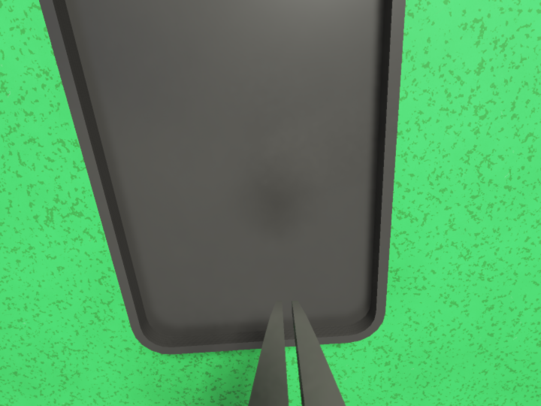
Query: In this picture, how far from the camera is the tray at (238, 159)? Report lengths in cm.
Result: 19.2 cm
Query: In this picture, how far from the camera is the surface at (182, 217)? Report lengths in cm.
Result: 20.5 cm
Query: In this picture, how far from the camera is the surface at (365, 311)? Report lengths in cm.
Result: 23.2 cm
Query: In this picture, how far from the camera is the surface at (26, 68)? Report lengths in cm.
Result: 17.6 cm
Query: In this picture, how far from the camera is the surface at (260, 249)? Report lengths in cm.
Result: 21.4 cm
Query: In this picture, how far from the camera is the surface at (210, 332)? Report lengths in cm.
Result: 23.8 cm
